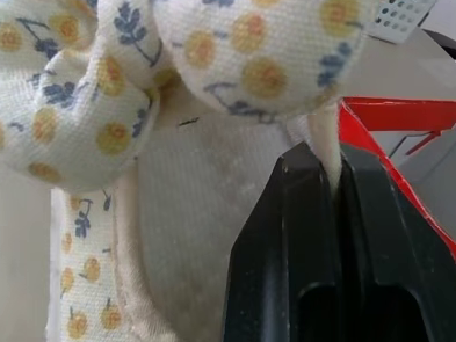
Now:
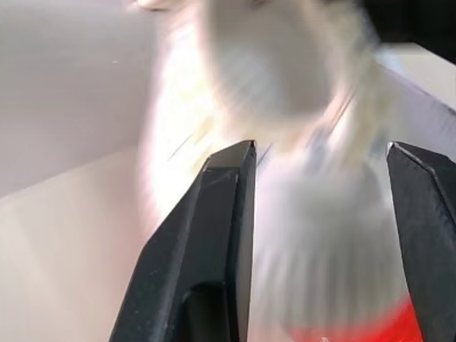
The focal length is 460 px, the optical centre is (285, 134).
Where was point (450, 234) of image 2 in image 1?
on the gripper
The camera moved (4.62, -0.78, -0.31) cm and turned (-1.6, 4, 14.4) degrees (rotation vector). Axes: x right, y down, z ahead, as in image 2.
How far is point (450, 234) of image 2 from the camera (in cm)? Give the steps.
Match in image 1: it moves with the camera, so can't triangulate
Depth by eye ≈ 6.7 cm
